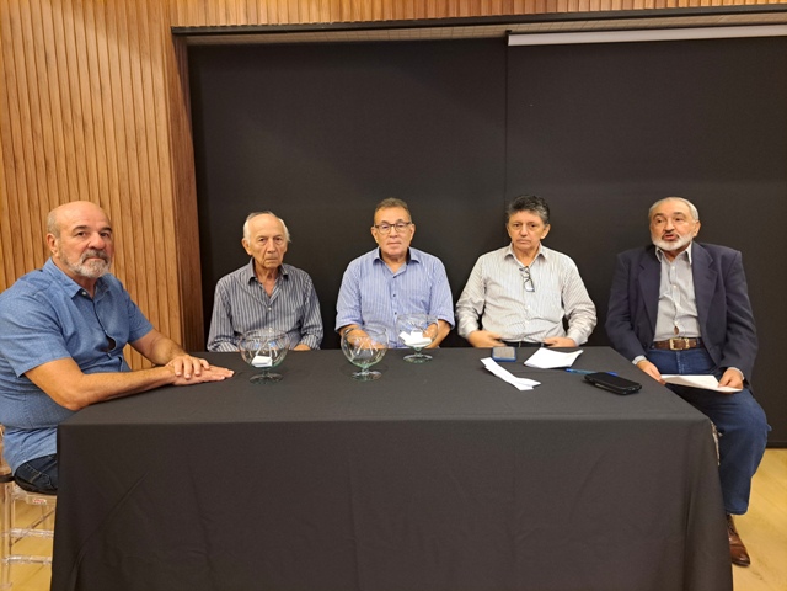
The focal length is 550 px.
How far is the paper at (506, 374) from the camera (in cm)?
167.9
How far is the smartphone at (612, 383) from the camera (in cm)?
158.5
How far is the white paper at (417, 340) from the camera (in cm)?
193.5
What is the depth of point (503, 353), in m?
1.956
